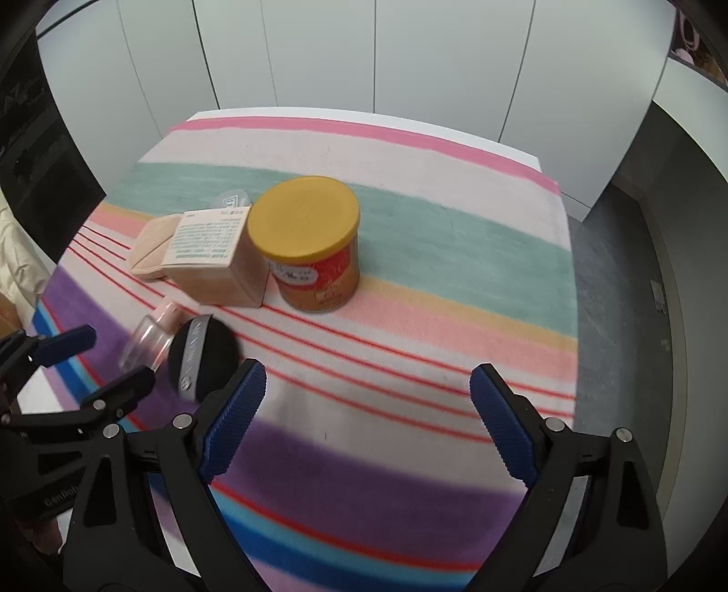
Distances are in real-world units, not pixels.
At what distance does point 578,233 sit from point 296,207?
1.103 m

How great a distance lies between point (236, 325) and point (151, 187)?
24.5cm

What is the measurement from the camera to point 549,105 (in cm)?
59.5

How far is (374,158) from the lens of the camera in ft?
0.839

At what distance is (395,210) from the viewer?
0.716 feet

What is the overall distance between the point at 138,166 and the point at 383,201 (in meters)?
0.375

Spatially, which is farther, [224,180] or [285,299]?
[224,180]

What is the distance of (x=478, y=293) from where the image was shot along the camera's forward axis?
0.180 m

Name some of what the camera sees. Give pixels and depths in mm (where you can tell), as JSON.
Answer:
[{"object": "carton", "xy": [214, 255], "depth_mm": 134}, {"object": "can", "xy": [310, 242], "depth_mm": 125}, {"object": "dark monitor", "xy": [41, 173]}, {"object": "grey floor", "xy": [610, 255]}]

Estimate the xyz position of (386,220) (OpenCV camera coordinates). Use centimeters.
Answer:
(1.6, -5.1, 21.3)

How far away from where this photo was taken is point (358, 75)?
80.4 centimetres

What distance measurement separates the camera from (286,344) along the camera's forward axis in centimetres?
16.3

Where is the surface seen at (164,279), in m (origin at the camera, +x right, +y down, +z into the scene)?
(-0.163, -0.006, 0.187)

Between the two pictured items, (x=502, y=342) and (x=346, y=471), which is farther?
(x=502, y=342)

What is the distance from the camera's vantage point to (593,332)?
0.632 metres

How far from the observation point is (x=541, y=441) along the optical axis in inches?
2.37

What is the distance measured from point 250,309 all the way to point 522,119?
96.2 centimetres

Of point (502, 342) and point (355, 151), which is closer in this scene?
point (502, 342)
